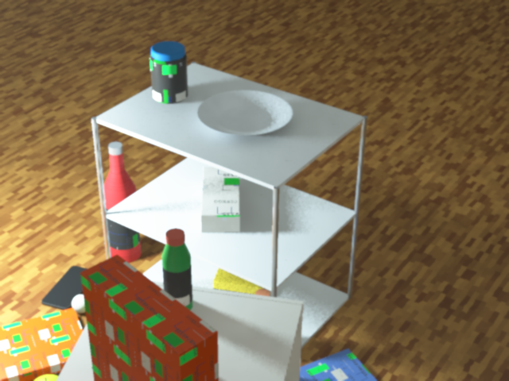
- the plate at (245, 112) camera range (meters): 1.76
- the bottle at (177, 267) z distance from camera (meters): 1.37
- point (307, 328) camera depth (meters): 1.91
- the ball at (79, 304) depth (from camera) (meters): 1.94
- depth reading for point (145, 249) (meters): 2.16
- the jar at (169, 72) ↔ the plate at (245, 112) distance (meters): 0.17
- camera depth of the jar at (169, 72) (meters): 1.76
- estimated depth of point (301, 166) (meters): 1.60
